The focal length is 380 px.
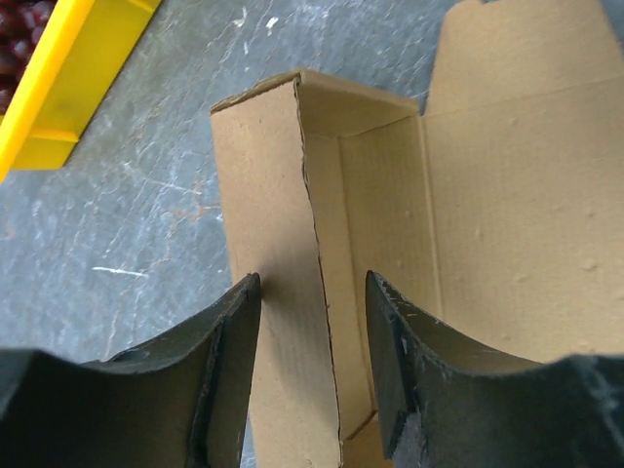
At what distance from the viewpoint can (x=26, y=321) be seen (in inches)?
15.52

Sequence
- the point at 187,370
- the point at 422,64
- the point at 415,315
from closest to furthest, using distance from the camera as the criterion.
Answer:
the point at 187,370, the point at 415,315, the point at 422,64

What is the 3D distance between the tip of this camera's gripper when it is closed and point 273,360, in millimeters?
33

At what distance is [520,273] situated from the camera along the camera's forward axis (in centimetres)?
18.9

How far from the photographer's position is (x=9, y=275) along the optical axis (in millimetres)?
400

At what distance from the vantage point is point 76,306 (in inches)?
13.94

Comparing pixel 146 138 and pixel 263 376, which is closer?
pixel 263 376

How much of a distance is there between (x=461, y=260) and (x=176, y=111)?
0.219 m

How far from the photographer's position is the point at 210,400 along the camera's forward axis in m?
0.078

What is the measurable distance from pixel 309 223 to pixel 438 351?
64mm

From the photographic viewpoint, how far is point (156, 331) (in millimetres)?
310

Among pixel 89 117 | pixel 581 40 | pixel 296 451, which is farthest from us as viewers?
pixel 89 117

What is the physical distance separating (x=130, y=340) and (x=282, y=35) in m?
0.271

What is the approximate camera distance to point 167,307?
0.302m

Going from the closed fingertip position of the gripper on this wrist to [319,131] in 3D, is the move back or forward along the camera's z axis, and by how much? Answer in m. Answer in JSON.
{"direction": "forward", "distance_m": 0.049}

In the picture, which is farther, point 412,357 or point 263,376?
point 263,376

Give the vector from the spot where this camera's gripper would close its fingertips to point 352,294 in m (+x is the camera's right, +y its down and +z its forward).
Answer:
(0.022, 0.016, 0.075)

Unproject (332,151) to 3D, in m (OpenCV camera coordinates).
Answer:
(0.008, -0.047, 0.218)

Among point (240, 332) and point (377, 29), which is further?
point (377, 29)

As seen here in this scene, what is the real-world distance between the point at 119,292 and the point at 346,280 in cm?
21.4

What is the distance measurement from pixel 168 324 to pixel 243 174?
204mm

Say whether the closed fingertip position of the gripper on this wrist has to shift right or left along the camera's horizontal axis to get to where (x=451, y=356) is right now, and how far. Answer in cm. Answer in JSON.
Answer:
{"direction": "right", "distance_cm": 2.8}

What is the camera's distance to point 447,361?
0.069 meters

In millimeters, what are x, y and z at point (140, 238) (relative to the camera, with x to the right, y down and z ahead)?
(-143, 3, 307)

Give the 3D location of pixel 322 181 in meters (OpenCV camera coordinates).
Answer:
(0.002, -0.029, 0.212)

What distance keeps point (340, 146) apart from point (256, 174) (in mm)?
93

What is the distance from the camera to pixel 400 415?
0.088 metres
